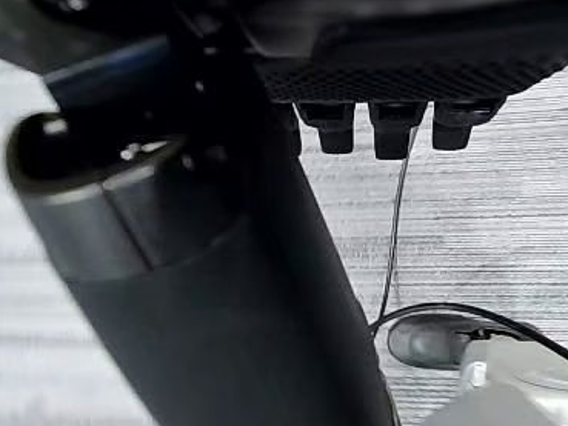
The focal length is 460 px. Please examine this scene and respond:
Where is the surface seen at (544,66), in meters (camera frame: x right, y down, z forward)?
(0.040, -0.023, 0.067)

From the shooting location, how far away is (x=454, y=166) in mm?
614

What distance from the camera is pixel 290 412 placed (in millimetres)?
73

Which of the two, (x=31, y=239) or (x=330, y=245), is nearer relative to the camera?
(x=330, y=245)

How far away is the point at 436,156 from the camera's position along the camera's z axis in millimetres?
623

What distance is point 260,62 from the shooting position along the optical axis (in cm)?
6.8

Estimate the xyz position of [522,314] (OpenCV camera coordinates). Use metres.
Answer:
(0.319, 0.136, 0.574)

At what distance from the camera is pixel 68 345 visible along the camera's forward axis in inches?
31.07

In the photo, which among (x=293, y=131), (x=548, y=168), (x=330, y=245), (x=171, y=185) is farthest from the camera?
(x=548, y=168)

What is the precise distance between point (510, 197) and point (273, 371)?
604 millimetres

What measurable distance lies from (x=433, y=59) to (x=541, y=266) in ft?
1.990

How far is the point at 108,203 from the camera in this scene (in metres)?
0.058

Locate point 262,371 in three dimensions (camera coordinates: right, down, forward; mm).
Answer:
(-3, 24, 69)

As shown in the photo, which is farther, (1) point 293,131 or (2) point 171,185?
(1) point 293,131

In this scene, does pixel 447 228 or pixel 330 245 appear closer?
pixel 330 245

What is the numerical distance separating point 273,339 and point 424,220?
58.7 cm

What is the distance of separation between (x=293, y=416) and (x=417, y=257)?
57.9 centimetres

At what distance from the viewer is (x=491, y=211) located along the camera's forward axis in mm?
595

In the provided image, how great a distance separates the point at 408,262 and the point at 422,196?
3.71 inches

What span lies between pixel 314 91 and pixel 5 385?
918 millimetres

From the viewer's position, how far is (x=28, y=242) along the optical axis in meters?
0.826

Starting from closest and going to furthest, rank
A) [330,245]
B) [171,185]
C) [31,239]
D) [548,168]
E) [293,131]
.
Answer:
[171,185]
[330,245]
[293,131]
[548,168]
[31,239]

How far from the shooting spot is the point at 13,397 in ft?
2.675
